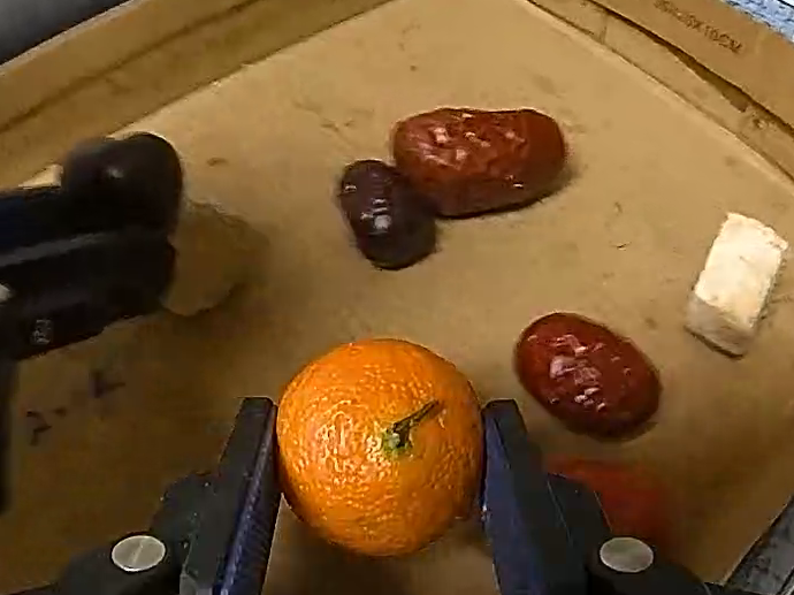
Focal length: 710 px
The physical width of the bright orange mandarin near (379, 429) comes out to 32 millimetres.
The shiny red tomato near (634, 503) lies at roughly 111 millimetres from the camera.
